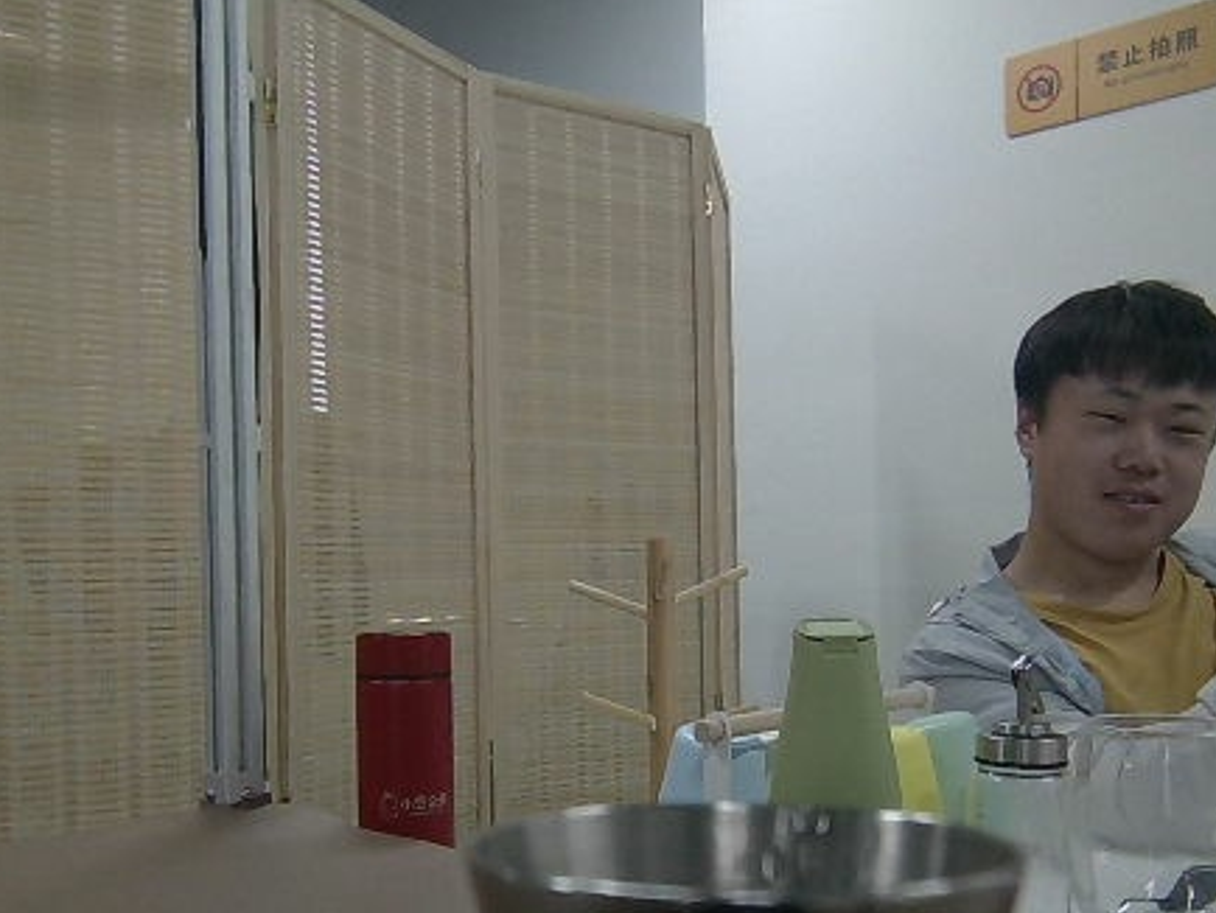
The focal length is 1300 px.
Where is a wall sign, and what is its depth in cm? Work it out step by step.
Location: (1155, 57)
Opposite edges: (1104, 32), (1126, 107)
Apparent size = sqrt((1126 - 1104)^2 + (107 - 32)^2) = 78 px
Physical size: about 14.8 cm
Distance = focal length * physical size / apparent size = 1300 * 14.8 / 78 = 246.7 cm
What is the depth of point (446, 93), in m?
1.706
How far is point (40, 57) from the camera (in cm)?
130.5
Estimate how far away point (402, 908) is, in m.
0.622
